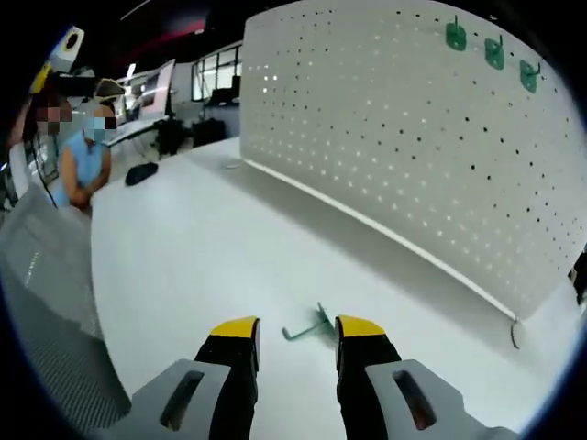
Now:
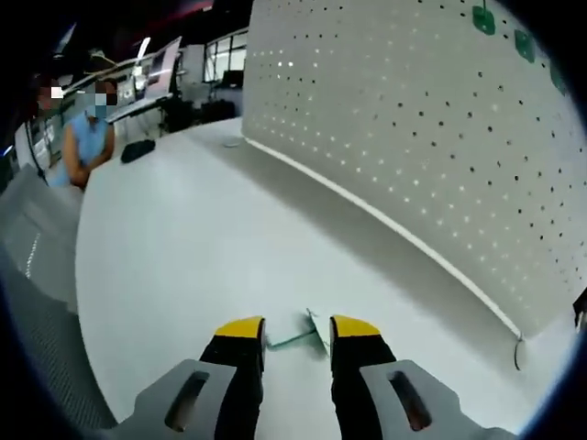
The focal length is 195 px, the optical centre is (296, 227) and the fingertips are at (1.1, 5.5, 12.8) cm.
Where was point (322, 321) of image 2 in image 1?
[331, 313]
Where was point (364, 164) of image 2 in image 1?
[355, 179]
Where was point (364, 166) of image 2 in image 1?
[355, 180]
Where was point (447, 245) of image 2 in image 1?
[433, 243]
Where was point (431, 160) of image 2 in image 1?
[413, 172]
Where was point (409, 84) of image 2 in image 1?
[390, 106]
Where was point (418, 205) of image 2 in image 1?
[405, 211]
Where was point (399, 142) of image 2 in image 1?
[384, 158]
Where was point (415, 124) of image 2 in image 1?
[397, 141]
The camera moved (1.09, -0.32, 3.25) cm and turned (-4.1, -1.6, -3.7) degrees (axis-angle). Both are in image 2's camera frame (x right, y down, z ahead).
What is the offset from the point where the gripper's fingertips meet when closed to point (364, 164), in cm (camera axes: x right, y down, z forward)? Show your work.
Match in image 1: (355, 179)
Lens distortion: small
Without the rotation = (355, 179) rotated by (4.1, 1.6, 3.7) degrees = (366, 168)
Parallax in y = 168 − 164 = 4 px, too small to triangulate
Depth ≈ 23.4 cm
Right of the camera ≈ 8.8 cm
Down from the camera ≈ -8.2 cm
Offset = (right, down, depth) − fingertips = (8.8, -8.2, 23.4) − (1.1, 5.5, 12.8) = (7.7, -13.7, 10.6) cm
Is that point where the fingertips would close? no
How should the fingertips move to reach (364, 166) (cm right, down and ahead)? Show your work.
Match in image 1: (355, 180)
Lens distortion: small
Without the rotation = (355, 180) rotated by (4.1, 1.6, 3.7) degrees = (366, 169)
Parallax in y = 169 − 166 = 3 px, too small to triangulate
Depth ≈ 23.5 cm
Right of the camera ≈ 8.8 cm
Down from the camera ≈ -7.9 cm
Offset = (right, down, depth) − fingertips = (8.8, -7.9, 23.5) − (1.1, 5.5, 12.8) = (7.7, -13.4, 10.7) cm
Is that point where the fingertips would close? no
